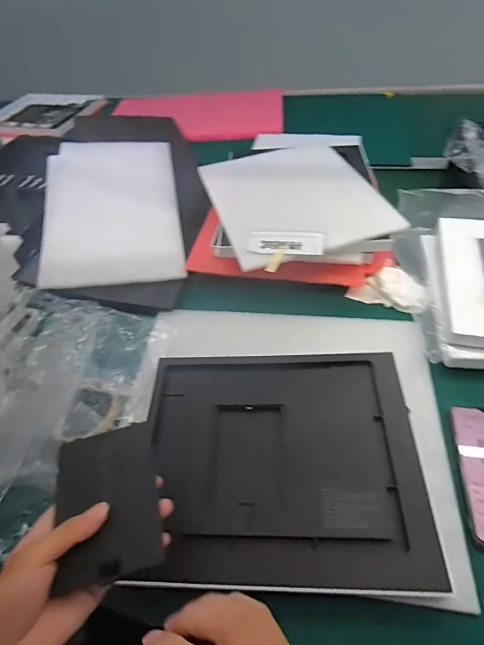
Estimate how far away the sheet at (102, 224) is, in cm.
73.8
